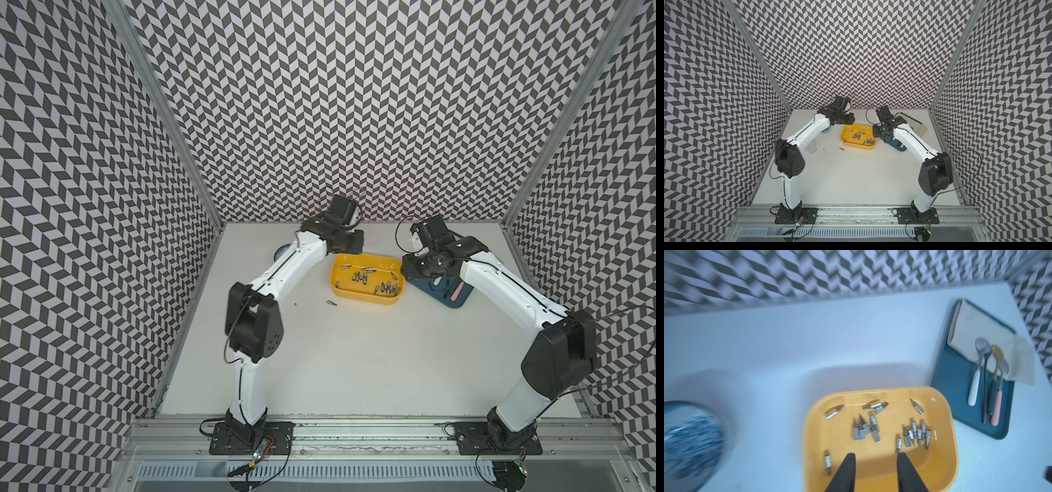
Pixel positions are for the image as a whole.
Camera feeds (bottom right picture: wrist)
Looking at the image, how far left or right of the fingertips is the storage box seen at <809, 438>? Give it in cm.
About 8.5 centimeters to the left, I think.
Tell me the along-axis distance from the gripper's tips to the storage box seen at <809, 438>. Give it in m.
Still 0.082 meters.
